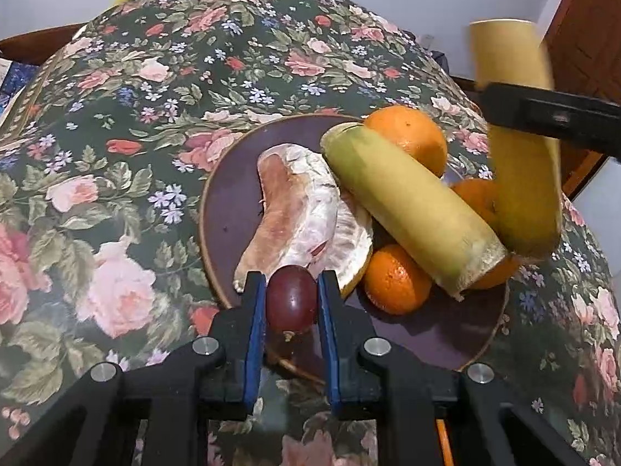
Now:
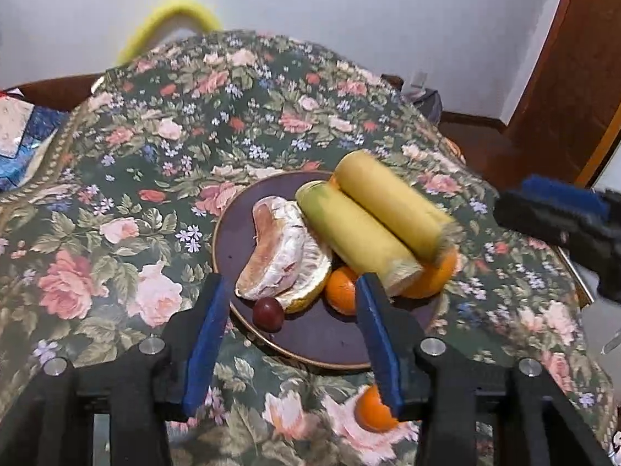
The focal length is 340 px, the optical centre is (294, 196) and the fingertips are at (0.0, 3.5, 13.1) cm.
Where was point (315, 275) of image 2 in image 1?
[352, 258]
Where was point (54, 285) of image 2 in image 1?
out of view
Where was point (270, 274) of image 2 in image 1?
[289, 258]
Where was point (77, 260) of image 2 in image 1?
[13, 237]
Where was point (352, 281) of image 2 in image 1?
[401, 267]
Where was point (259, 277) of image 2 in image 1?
[272, 263]
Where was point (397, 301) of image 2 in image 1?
[467, 295]
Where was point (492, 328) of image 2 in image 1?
[554, 322]
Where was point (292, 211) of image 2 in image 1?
[318, 163]
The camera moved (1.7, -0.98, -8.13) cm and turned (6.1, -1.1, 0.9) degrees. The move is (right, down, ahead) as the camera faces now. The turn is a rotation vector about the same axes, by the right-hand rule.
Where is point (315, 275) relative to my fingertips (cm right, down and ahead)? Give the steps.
Same point in image 1: (352, 258)
Lens distortion: small
Without the rotation = (352, 258) rotated by (-6.1, 1.1, -0.9) degrees = (362, 296)
Disparity in x = 362 - 315 = 47 px
Pixels from centre = 362 - 294 = 68 px
Depth = (focal length * move right - pixels from centre * move ahead) / disparity = (340 * 1.7 - 68 * (-8.13)) / 47 = (578 - (-552.84)) / 47 = 1130.84 / 47 = 24.1 cm
Right of the camera = (x - centre x) * depth / focal length = (315 - 294) * 24.1 / 340 = 1.5 cm
Down from the camera = (y - centre y) * depth / focal length = (275 - 196) * 24.1 / 340 = 5.6 cm
Offset = (right, down, depth) - fingertips = (1.5, 5.6, 24.1) - (0.0, 3.5, 13.1) = (1.5, 2.1, 11.0) cm
Would closing now pinch that exact spot? no
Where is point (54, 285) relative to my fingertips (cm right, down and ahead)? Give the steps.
Same point in image 1: out of view, so can't triangulate
Depth: about 19.7 cm
Right of the camera: about -17.7 cm
Down from the camera: about 6.5 cm
Offset = (right, down, depth) - fingertips = (-17.7, 6.5, 19.7) - (0.0, 3.5, 13.1) = (-17.7, 3.0, 6.6) cm
Would closing now pinch that exact spot? no
